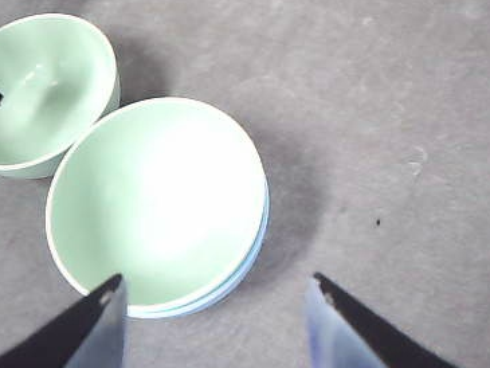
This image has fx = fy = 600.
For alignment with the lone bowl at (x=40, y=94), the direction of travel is left.
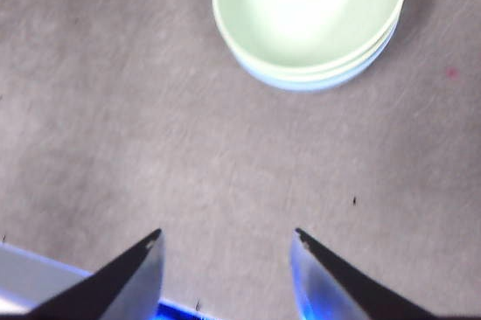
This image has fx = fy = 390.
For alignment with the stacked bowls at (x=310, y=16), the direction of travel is right.
